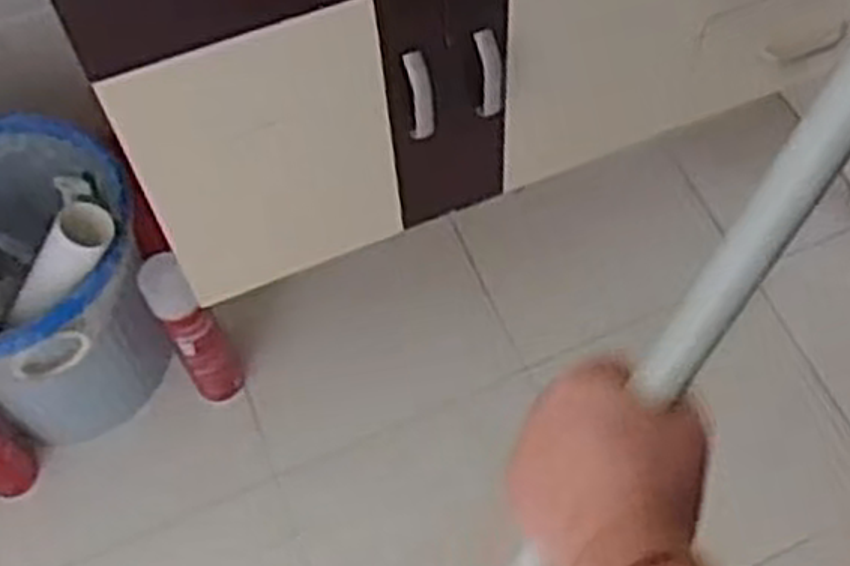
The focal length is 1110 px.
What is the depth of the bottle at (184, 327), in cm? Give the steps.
Edges: (147, 257), (233, 398)
Physical span ≈ 17.2 cm
Apparent span = √((233 - 147)² + (398 - 257)²) = 165 px
Distance = focal length · physical span / apparent span = 1110 · 17.2 / 165 = 115.7 cm
